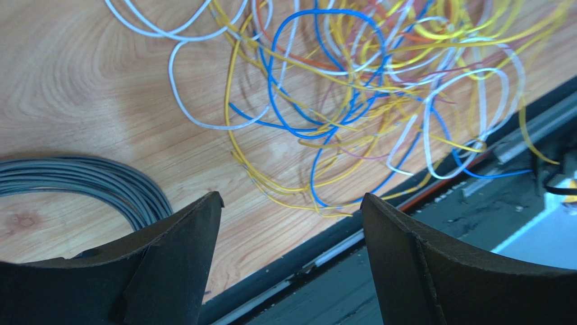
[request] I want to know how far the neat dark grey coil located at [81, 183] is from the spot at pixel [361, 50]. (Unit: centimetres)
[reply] 18.9 cm.
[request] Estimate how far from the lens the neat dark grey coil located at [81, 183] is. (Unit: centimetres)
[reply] 15.6 cm.
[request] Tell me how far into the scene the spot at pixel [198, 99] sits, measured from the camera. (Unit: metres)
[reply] 0.175 m.
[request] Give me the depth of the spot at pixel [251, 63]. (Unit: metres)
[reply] 0.180 m.
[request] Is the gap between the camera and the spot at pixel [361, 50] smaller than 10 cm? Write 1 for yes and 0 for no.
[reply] 0
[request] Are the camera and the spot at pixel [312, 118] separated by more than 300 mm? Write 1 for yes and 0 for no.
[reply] 0
